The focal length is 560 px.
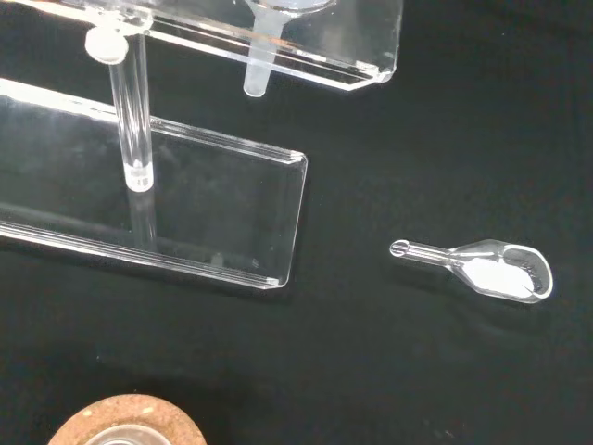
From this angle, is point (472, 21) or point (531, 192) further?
point (472, 21)

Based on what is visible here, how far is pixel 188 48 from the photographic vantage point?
15.70 inches

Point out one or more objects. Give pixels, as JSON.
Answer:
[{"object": "small clear scoop", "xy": [491, 269]}]

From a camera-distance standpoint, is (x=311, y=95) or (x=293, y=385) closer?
(x=293, y=385)

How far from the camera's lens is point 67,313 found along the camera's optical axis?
308 mm

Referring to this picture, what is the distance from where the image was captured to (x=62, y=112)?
0.356m

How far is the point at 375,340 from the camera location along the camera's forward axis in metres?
0.338

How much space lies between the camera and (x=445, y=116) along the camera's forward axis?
423mm

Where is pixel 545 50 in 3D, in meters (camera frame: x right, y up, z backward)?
(0.205, 0.144, -0.475)

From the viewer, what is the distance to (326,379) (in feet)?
1.059

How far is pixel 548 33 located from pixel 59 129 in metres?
0.397

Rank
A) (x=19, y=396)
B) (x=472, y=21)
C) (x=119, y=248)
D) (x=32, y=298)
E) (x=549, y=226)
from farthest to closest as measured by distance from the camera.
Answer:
1. (x=472, y=21)
2. (x=549, y=226)
3. (x=119, y=248)
4. (x=32, y=298)
5. (x=19, y=396)

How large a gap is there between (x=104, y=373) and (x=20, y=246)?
8.6cm

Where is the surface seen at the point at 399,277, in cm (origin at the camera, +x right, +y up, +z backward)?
(6.4, -3.4, -35.9)

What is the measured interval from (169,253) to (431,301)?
16.4 cm

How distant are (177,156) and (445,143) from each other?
0.191 m

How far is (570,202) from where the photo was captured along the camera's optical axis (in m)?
0.414

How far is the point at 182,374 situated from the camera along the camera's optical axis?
30.7cm
